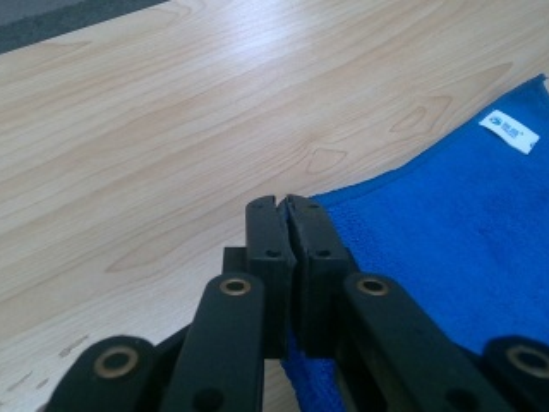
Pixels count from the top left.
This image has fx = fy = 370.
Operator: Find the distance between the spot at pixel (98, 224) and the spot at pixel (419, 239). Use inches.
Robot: 7.0 in
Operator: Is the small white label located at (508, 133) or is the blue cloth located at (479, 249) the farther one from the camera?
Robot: the small white label
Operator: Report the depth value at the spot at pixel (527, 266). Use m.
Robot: 0.215 m
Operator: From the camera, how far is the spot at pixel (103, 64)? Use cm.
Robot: 24.9 cm
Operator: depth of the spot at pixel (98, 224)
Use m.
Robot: 0.195 m
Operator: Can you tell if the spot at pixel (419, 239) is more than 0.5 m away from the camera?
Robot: no
